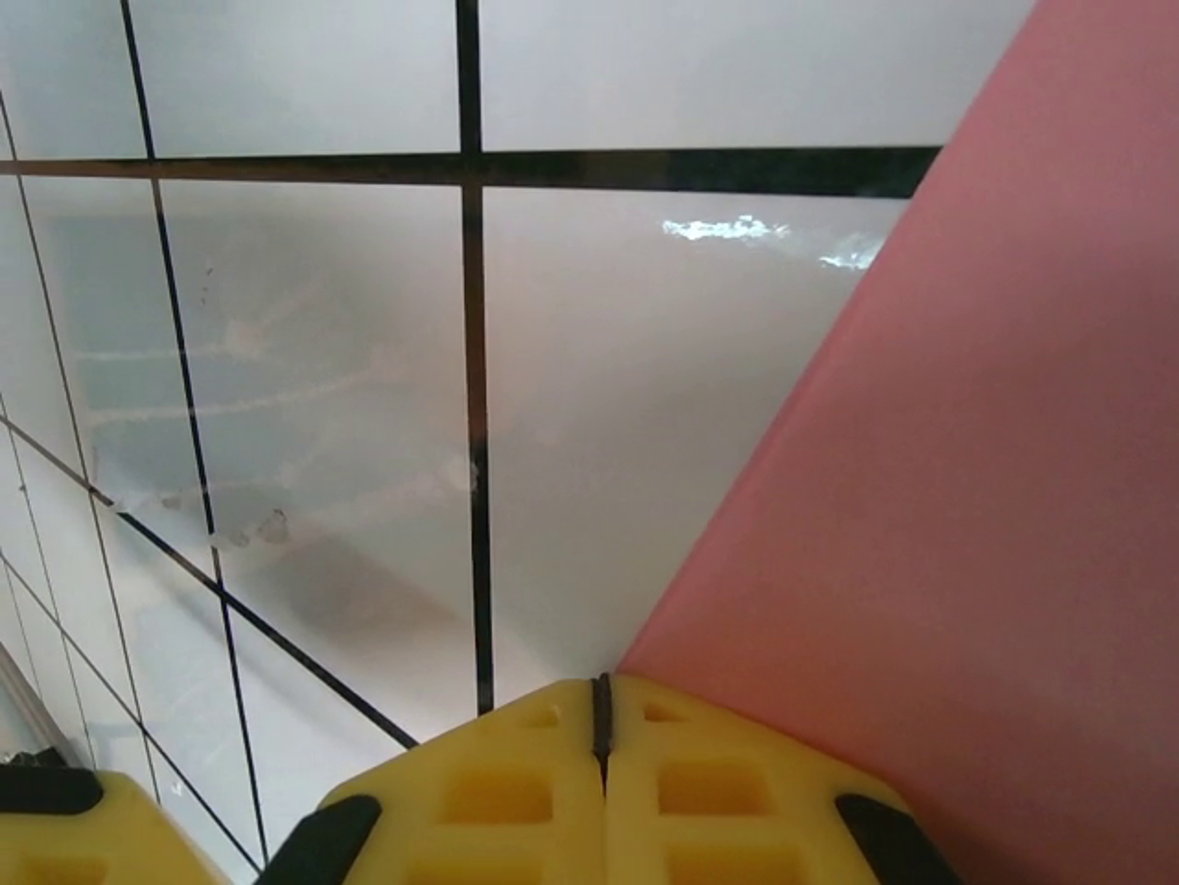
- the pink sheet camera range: 0.062 m
